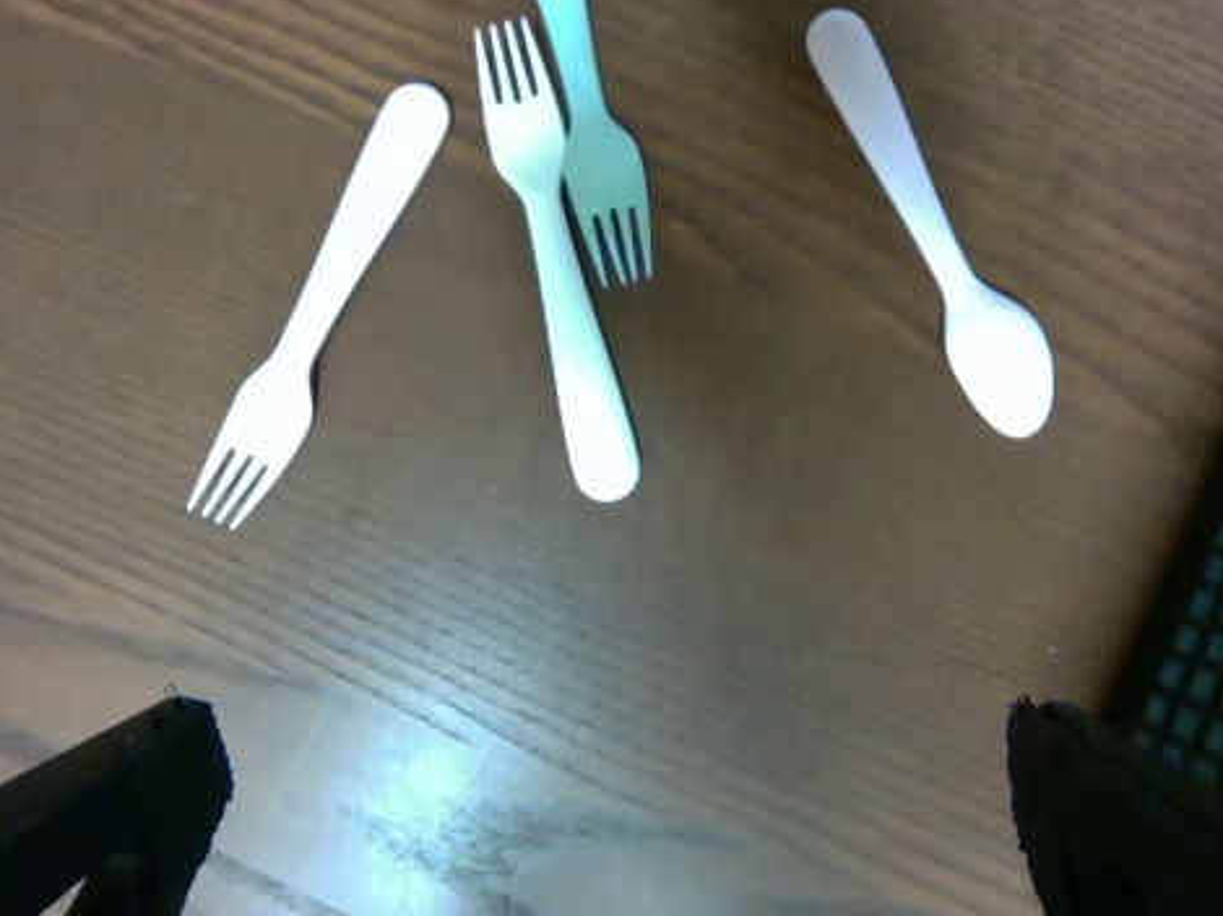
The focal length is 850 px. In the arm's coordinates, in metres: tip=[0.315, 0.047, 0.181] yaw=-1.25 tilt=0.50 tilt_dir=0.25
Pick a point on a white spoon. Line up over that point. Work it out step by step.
White spoon: at (997, 347)
Where the gripper would land: (580, 570)
Error right in the image ≈ 0.140 m
Error up in the image ≈ 0.077 m
Image right, in the arm's axes = (cos(yaw), sin(yaw)) = (cos(-1.25), sin(-1.25)) = (0.315, -0.949)
Image up, in the arm's axes = (-sin(yaw), cos(yaw)) = (0.949, 0.315)
Move = error right × image right + error up × image up = 0.140 × (0.315, -0.949) + 0.077 × (0.949, 0.315) = (0.117, -0.109) m
Target = tip + move = (0.315, 0.047) + (0.117, -0.109) = (0.432, -0.062) m
Distance to move = √(0.117² + (-0.109)²) = 0.160 m
Lined up before moving (within 0.02 m)? 0.160 ≥ 0.02, so no
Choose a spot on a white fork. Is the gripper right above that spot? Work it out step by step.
White fork: at (264, 433)
Where the gripper would land: (580, 570)
Error right in the image ≈ -0.107 m
Error up in the image ≈ 0.045 m
Image right, in the arm's axes = (cos(yaw), sin(yaw)) = (cos(-1.25), sin(-1.25)) = (0.315, -0.949)
Image up, in the arm's axes = (-sin(yaw), cos(yaw)) = (0.949, 0.315)
Move = error right × image right + error up × image up = -0.107 × (0.315, -0.949) + 0.045 × (0.949, 0.315) = (0.009, 0.116) m
Target = tip + move = (0.315, 0.047) + (0.009, 0.116) = (0.324, 0.163) m
Distance to move = √(0.009² + 0.116²) = 0.116 m
Lined up (within 0.02 m)? 0.116 ≥ 0.02, so no
